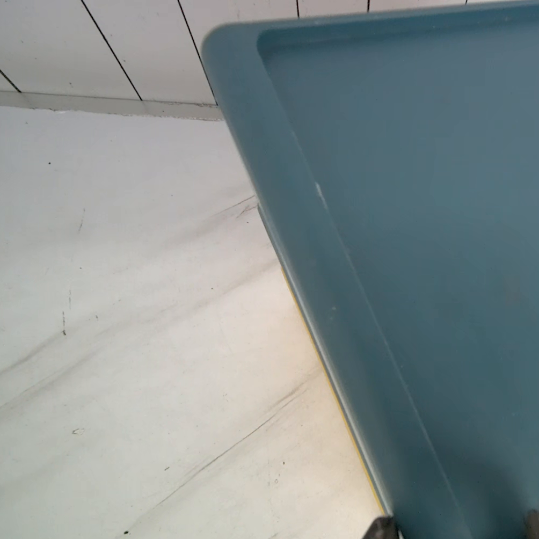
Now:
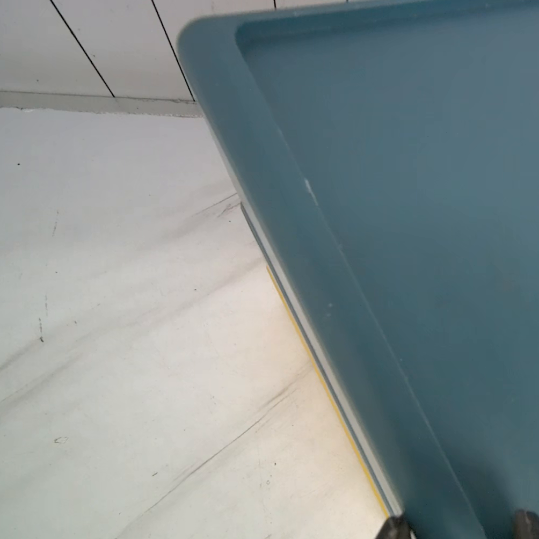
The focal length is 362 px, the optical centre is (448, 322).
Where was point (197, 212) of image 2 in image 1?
[216, 212]
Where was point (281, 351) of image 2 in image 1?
[293, 351]
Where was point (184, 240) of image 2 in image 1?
[203, 240]
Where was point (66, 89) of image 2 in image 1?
[97, 93]
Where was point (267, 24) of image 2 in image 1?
[287, 32]
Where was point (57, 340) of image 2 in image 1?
[78, 334]
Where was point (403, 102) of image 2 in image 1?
[422, 108]
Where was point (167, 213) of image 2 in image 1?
[188, 213]
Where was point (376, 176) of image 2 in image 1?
[393, 180]
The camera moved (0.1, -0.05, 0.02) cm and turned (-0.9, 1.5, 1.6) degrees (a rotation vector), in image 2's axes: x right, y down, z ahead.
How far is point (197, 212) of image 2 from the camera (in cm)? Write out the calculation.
Same point in image 1: (216, 212)
Lens distortion: small, but non-square pixels can throw off triangulation
Estimated depth: about 28.8 cm
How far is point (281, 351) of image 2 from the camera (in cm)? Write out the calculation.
Same point in image 1: (293, 351)
Lens distortion: small
Corrected for the turn = (293, 351) rotated by (0.9, -1.5, -1.6) degrees = (283, 350)
Disparity in x = 283 - 281 = 2 px, too small to triangulate
Estimated depth: about 28.7 cm
